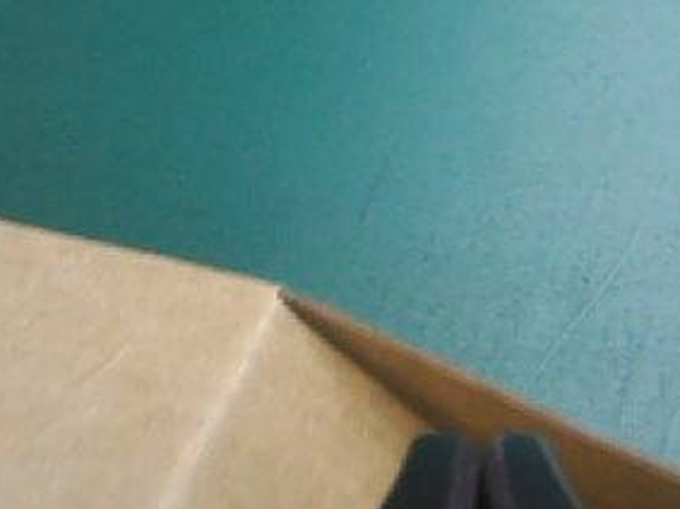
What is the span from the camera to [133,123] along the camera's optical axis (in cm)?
43.6

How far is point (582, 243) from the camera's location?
1.273ft

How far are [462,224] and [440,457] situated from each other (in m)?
0.29

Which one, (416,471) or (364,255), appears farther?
(364,255)

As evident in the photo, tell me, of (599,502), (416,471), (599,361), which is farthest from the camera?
(599,361)

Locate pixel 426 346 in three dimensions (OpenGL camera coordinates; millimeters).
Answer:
(28, -30, -387)

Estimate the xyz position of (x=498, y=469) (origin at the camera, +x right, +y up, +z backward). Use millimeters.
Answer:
(14, -20, -108)

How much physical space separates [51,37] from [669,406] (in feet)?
0.86

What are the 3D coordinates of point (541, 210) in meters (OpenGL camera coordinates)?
(0.068, 0.015, -0.395)

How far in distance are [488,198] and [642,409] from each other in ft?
0.29

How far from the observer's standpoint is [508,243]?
0.39m

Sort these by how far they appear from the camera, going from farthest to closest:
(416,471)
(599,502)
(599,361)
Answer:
(599,361) > (599,502) > (416,471)

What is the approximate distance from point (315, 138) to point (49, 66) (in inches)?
4.19

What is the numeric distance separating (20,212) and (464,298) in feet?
0.53

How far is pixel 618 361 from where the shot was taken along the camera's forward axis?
37.3 cm

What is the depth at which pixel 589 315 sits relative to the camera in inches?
14.96

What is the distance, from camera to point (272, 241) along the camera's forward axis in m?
0.41

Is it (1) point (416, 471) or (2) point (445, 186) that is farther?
(2) point (445, 186)

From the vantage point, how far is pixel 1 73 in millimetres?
453

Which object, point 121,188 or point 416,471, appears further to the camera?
point 121,188

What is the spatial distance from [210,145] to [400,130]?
68 millimetres

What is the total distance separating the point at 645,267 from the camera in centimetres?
38.1

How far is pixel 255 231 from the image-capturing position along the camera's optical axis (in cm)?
41.3
